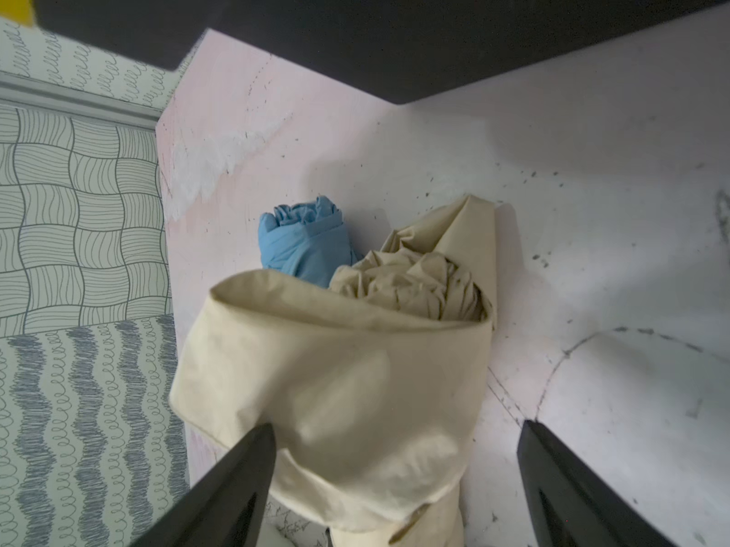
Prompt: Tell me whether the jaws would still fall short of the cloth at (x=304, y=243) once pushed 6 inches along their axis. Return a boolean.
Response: False

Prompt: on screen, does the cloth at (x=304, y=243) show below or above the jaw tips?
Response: Above

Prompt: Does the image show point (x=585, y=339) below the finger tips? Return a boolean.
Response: False

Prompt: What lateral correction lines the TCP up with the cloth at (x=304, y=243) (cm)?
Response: left 4.6

